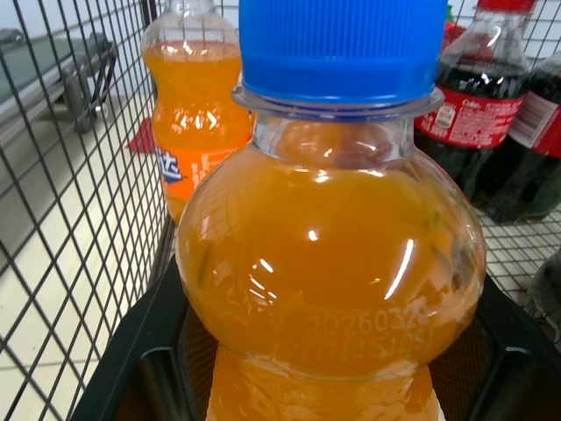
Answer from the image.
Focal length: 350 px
Q1. depth of the spot at (479, 101)
Report lengths in cm. Roughly is fine. Answer in JSON.
A1. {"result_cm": 22}

Q2. How much farther off is the spot at (436, 125) than the spot at (126, 325) in cm? Roughly is fine. Answer in JSON.
A2. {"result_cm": 18}

Q3. Tell me the distance from the camera to the spot at (279, 369). Report lengths in cm. Roughly is fine. Answer in JSON.
A3. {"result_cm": 6}

Q4. Let me know whether the spot at (194, 344) is farther from the camera than 10 centimeters. Answer in JSON.
A4. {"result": false}

Q5. Find the difference in distance from the camera, the spot at (461, 115) versus the spot at (317, 374). Report lengths in cm. Roughly is fine. Answer in JSON.
A5. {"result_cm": 17}

